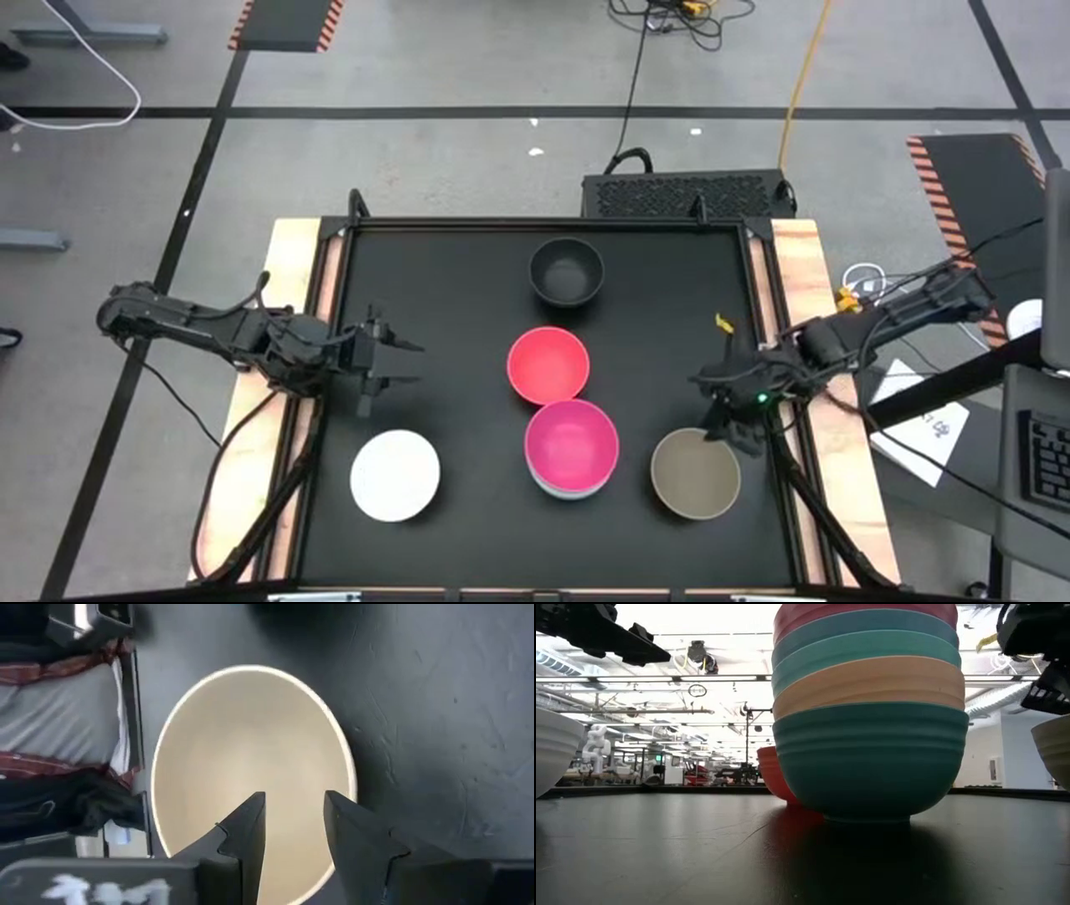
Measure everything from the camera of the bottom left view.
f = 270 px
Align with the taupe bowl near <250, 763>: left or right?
The taupe bowl near <250, 763>? left.
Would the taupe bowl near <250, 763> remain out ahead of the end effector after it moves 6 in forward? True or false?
false
